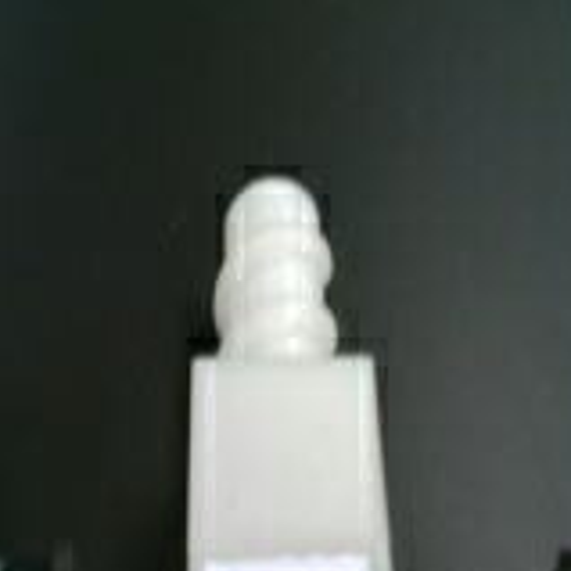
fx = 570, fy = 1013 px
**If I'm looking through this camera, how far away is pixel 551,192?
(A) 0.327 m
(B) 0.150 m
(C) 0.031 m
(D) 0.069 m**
B

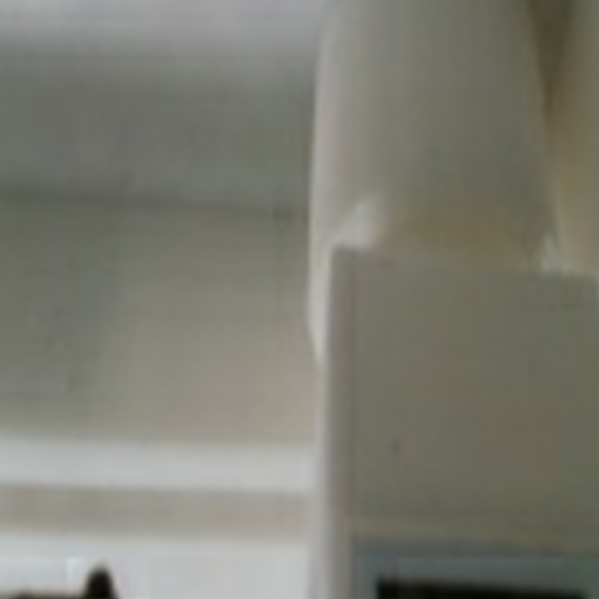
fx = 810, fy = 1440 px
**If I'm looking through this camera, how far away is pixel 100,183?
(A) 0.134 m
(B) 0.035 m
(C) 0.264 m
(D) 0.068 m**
A

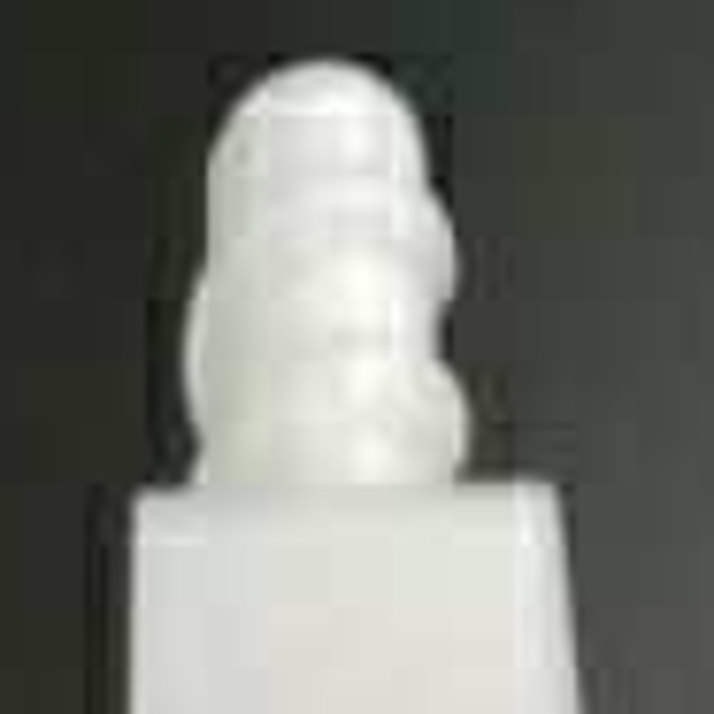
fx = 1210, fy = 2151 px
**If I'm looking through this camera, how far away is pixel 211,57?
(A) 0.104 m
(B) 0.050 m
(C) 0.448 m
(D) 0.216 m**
D

